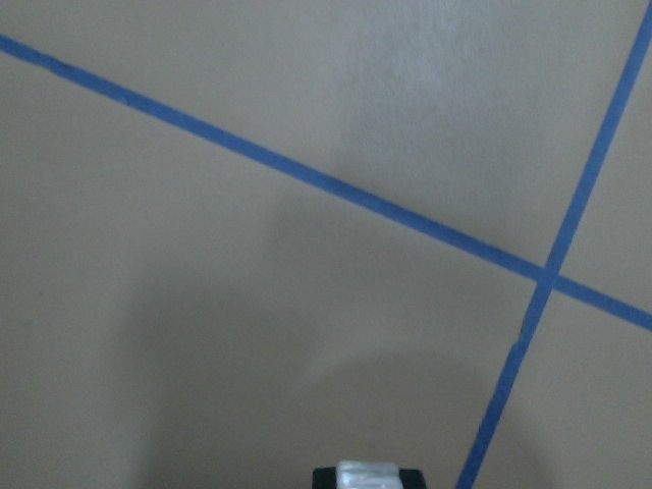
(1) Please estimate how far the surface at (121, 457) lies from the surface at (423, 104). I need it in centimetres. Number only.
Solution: 28.8
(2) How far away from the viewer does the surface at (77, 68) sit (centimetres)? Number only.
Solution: 29.6
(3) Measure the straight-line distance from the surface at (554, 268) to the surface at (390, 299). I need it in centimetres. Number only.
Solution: 10.5
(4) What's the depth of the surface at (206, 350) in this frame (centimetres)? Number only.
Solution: 29.0
